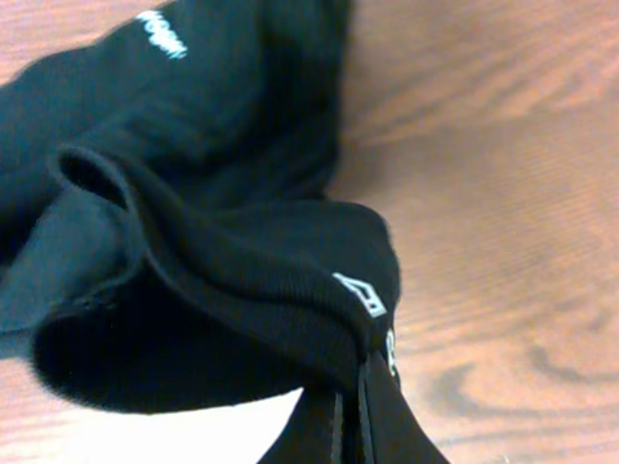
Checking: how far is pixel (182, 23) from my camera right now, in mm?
Roughly 312 mm from the viewpoint.
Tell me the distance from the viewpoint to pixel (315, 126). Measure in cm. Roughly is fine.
Maybe 32 cm.
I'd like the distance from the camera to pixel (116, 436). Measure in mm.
About 313 mm from the camera.
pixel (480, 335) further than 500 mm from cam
no
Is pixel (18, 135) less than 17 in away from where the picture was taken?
yes
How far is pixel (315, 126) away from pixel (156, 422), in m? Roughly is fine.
Roughly 0.25 m.
